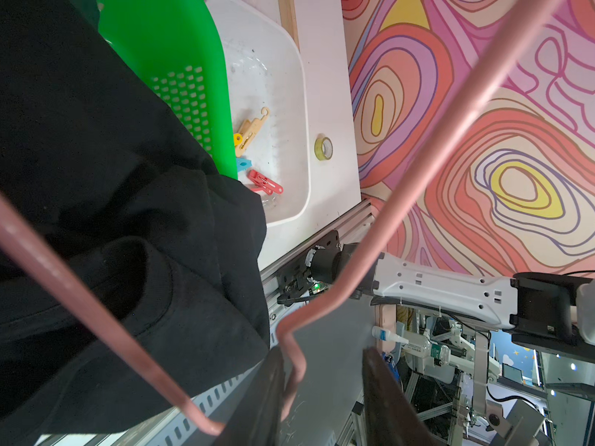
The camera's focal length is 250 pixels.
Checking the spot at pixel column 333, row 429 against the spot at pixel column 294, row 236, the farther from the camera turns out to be the spot at pixel column 333, row 429.
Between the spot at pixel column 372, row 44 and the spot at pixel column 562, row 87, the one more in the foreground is the spot at pixel column 562, row 87.
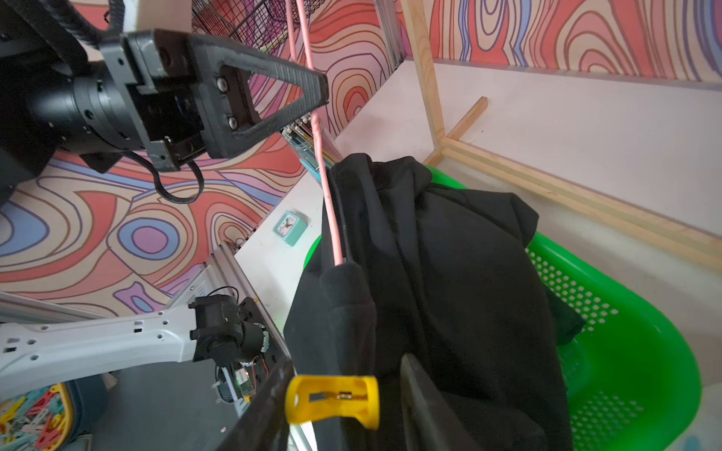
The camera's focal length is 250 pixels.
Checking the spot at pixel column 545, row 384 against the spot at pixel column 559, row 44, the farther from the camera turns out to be the spot at pixel column 559, row 44.
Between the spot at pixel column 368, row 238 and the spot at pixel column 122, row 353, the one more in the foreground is the spot at pixel column 368, row 238.
